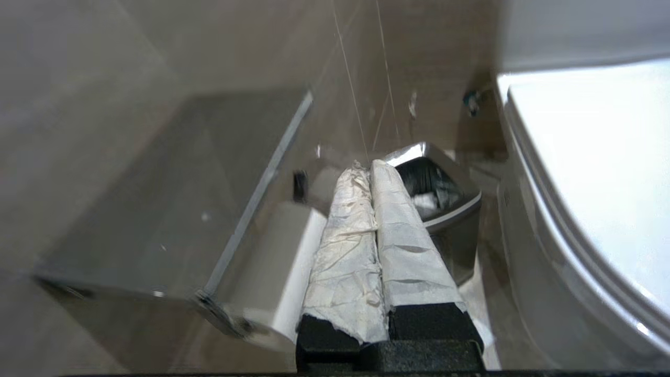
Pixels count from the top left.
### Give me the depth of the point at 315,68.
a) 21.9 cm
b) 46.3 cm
b

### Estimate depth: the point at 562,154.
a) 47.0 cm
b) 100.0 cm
a

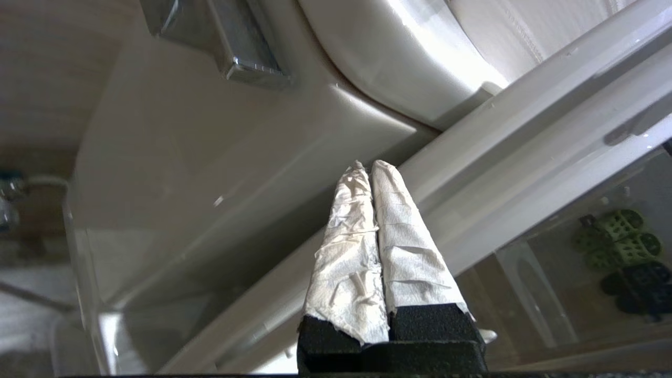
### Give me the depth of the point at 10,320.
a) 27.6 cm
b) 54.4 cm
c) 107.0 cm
b

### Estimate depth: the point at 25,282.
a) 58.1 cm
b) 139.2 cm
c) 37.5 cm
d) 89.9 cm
a

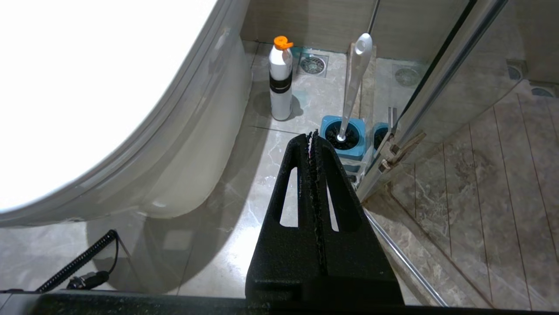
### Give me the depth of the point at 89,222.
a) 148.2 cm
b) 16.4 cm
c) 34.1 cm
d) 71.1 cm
d

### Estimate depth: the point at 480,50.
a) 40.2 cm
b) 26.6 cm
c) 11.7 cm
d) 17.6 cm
b

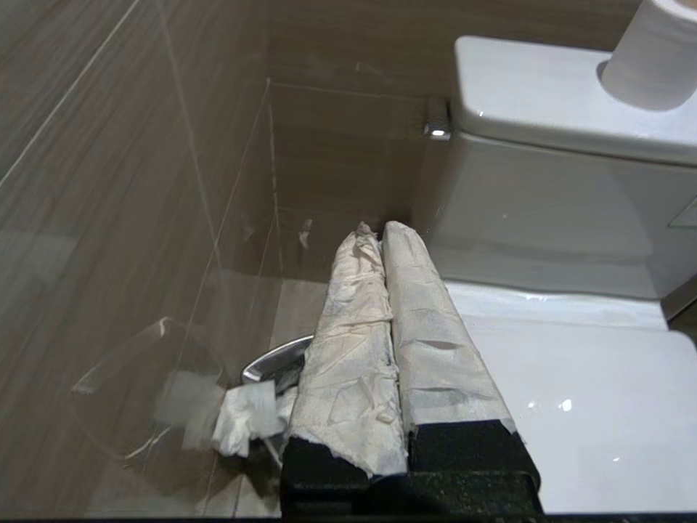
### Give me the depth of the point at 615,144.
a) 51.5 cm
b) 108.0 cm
a

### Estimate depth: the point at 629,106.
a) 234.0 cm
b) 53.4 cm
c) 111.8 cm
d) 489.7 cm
b

